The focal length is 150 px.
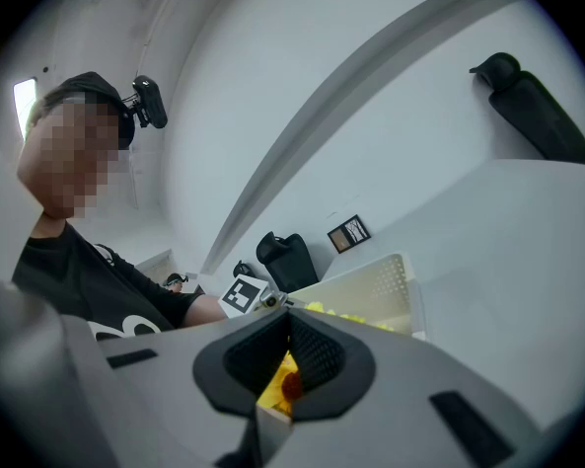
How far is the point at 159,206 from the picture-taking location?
2161 mm

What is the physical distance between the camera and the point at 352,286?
0.906 ft

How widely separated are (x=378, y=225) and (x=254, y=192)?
2.854 feet

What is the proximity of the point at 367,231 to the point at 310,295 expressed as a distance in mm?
589

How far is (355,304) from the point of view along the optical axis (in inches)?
11.30

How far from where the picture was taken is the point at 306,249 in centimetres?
85.4

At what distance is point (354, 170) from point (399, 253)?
643 mm

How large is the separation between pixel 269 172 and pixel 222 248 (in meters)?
1.157

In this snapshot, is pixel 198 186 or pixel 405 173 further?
pixel 198 186

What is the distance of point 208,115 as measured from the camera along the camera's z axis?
34.49 inches

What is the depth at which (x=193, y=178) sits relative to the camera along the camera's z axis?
1247mm

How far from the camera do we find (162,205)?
81.60 inches

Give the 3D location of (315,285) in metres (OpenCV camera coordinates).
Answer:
(0.052, 0.120, 0.332)

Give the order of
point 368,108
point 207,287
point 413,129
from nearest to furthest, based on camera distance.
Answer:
point 413,129
point 368,108
point 207,287

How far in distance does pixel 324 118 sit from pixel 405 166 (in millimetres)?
483

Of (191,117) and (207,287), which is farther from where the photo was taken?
(207,287)

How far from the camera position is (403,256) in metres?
0.184

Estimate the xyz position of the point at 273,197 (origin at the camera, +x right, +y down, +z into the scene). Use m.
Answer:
(-0.134, -0.258, 1.047)

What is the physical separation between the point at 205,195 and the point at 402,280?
148.0cm

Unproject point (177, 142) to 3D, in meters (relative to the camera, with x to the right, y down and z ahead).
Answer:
(-1.230, -0.974, 1.219)

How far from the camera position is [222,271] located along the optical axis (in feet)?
6.453

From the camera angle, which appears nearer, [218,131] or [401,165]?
[401,165]

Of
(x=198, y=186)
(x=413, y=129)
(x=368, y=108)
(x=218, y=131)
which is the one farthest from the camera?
(x=198, y=186)
